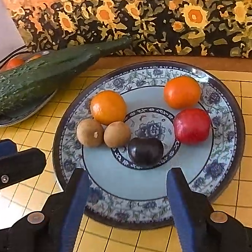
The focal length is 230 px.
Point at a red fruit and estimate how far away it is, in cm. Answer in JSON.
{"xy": [192, 126], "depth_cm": 17.6}
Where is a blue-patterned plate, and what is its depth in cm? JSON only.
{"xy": [226, 163], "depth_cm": 16.8}
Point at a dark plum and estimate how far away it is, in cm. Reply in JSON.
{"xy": [145, 151], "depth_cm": 18.1}
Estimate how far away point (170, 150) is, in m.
0.197
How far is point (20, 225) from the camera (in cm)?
6.8
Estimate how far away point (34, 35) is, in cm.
33.0
